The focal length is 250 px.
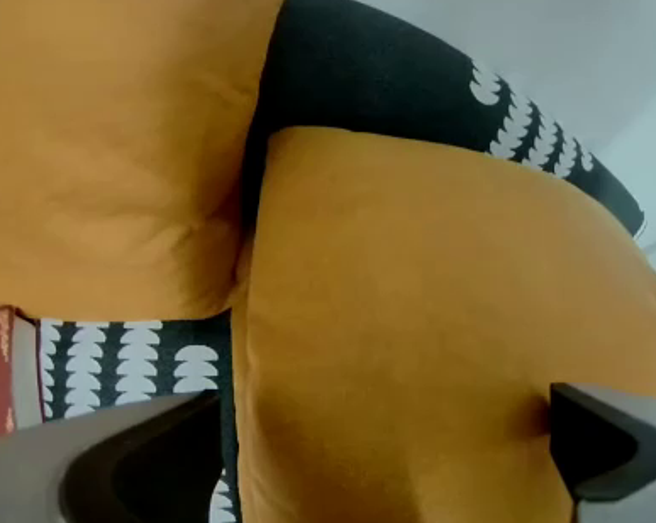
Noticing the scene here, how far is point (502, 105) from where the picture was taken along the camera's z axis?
24.0 centimetres

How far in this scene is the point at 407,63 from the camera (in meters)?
0.22

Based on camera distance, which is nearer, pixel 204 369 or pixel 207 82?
pixel 207 82

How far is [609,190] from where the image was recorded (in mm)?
326

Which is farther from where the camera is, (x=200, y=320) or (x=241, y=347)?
(x=200, y=320)

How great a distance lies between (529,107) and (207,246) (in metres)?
0.43

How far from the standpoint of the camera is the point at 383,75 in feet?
0.73

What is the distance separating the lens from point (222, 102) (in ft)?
0.54

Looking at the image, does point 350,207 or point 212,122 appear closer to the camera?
point 350,207

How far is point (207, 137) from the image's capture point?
0.573ft

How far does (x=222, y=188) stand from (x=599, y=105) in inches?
21.34

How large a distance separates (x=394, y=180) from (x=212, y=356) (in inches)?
10.25

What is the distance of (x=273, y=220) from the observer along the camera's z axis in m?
0.16

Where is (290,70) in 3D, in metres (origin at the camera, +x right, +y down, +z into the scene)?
(-0.043, -0.179, 0.217)

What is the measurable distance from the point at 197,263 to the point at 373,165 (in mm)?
177

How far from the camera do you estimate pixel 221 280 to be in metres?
0.26

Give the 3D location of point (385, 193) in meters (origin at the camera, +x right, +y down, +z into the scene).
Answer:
(0.033, -0.041, 0.147)

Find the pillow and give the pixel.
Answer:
(412, 401)
